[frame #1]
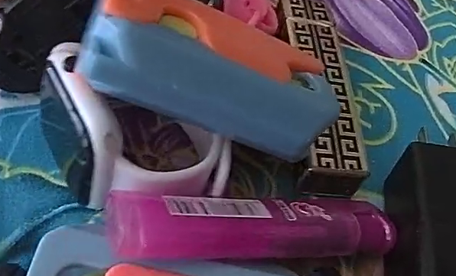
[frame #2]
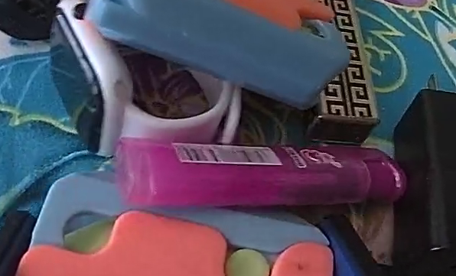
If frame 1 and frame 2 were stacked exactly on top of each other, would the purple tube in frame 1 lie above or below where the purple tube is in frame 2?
Below
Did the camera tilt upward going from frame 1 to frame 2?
No
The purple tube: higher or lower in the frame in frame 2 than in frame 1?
Higher
